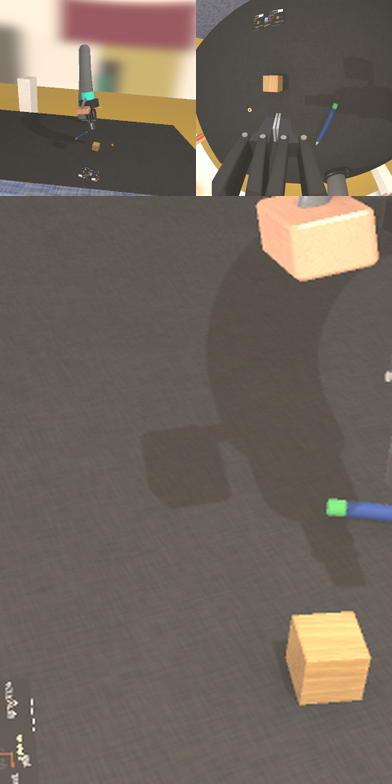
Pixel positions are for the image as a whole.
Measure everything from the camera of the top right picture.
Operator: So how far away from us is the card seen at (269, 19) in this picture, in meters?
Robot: 0.166
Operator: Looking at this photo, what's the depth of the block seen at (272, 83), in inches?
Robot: 6.5
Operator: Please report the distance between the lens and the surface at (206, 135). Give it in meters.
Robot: 0.322
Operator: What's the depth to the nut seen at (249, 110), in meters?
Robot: 0.219
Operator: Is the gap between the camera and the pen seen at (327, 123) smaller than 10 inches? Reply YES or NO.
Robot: YES
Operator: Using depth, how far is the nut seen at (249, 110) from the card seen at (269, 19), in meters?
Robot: 0.240
